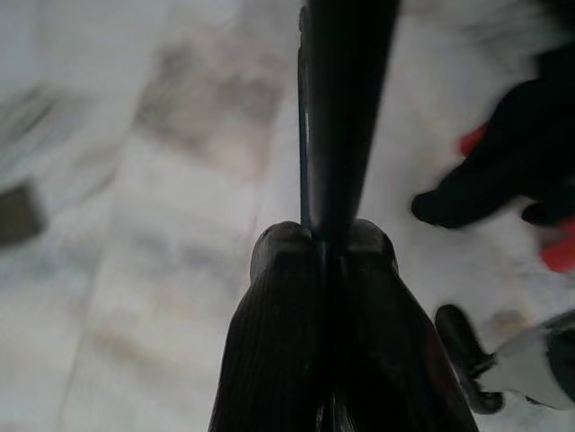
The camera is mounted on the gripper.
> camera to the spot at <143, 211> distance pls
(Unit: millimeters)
730 millimeters.
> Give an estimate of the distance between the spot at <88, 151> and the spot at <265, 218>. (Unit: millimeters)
423 millimeters.
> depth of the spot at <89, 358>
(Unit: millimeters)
654 millimeters.
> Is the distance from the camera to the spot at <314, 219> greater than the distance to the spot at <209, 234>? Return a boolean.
False
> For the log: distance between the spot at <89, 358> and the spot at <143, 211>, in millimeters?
290 millimeters.
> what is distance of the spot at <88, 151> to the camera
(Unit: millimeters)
786 millimeters.
